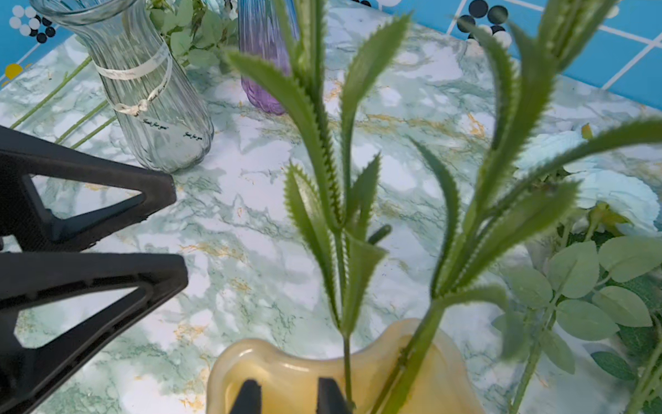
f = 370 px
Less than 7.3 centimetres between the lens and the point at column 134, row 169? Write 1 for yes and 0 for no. 0
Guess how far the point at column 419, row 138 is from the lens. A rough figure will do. 48 centimetres.
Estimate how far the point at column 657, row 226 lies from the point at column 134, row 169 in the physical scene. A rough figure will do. 51 centimetres.
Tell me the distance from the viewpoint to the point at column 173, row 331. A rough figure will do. 35 centimetres.
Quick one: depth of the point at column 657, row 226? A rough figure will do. 44 centimetres.
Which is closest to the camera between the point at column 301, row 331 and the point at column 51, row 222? The point at column 51, row 222.
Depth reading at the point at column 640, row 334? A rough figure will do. 37 centimetres.
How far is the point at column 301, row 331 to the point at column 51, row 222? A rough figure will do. 25 centimetres.
